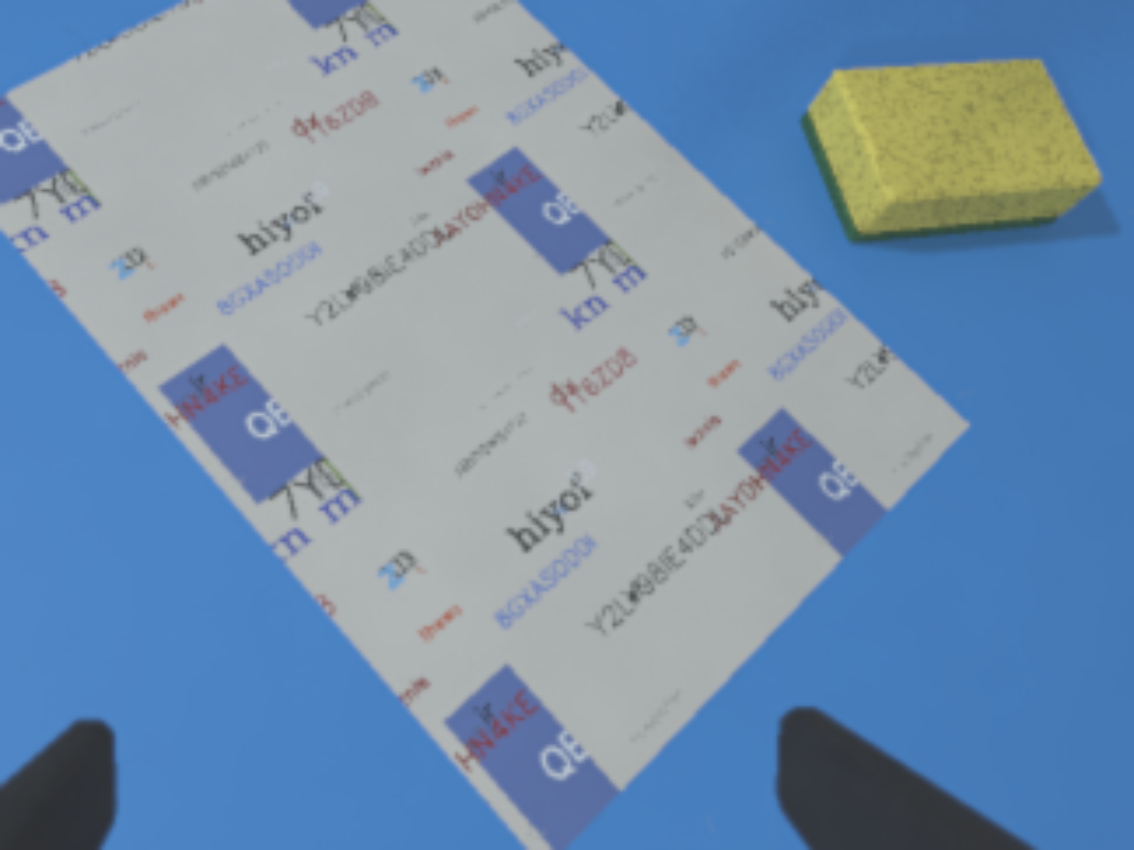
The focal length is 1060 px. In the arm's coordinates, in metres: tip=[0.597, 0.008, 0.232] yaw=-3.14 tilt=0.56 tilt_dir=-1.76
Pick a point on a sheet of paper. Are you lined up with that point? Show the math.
Sheet of paper: at (460, 348)
Where the gripper would land: (336, 831)
Offset right in the image ≈ 0.038 m
Offset up in the image ≈ 0.146 m
Image right, in the arm's axes = (cos(yaw), sin(yaw)) = (cos(-3.14), sin(-3.14)) = (-1.000, -0.002)
Image up, in the arm's axes = (-sin(yaw), cos(yaw)) = (0.002, -1.000)
Move = offset right * image right + offset up * image up = 0.038 * (-1.000, -0.002) + 0.146 * (0.002, -1.000) = (-0.038, -0.146) m
Target = tip + move = (0.597, 0.008) + (-0.038, -0.146) = (0.559, -0.138) m
Length of the move = sqrt((-0.038)^2 + (-0.146)^2) = 0.151 m
Lined up (within 0.02 m)? 0.151 >= 0.02, so no
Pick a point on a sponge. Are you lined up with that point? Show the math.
Sponge: at (946, 148)
Where the gripper would land: (336, 831)
Offset right in the image ≈ 0.209 m
Offset up in the image ≈ 0.221 m
Image right, in the arm's axes = (cos(yaw), sin(yaw)) = (cos(-3.14), sin(-3.14)) = (-1.000, -0.002)
Image up, in the arm's axes = (-sin(yaw), cos(yaw)) = (0.002, -1.000)
Move = offset right * image right + offset up * image up = 0.209 * (-1.000, -0.002) + 0.221 * (0.002, -1.000) = (-0.209, -0.221) m
Target = tip + move = (0.597, 0.008) + (-0.209, -0.221) = (0.388, -0.213) m
Length of the move = sqrt((-0.209)^2 + (-0.221)^2) = 0.304 m
Lined up (within 0.02 m)? 0.304 >= 0.02, so no
